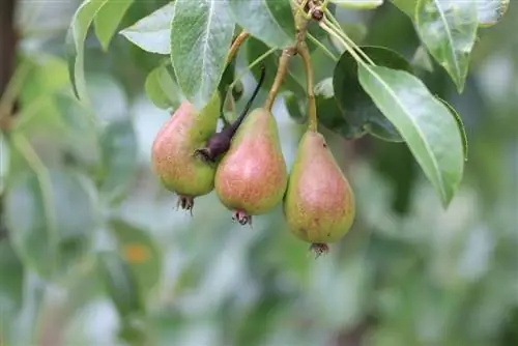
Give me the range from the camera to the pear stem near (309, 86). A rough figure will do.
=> Around 69 cm.
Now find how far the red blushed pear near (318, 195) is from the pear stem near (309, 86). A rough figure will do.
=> Around 5 cm.
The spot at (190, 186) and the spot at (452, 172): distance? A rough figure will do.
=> Around 13 cm.
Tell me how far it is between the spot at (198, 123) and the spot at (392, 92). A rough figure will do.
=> Around 10 cm.
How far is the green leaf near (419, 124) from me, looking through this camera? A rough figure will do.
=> Around 62 cm.
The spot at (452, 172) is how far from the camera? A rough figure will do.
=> Around 61 cm.
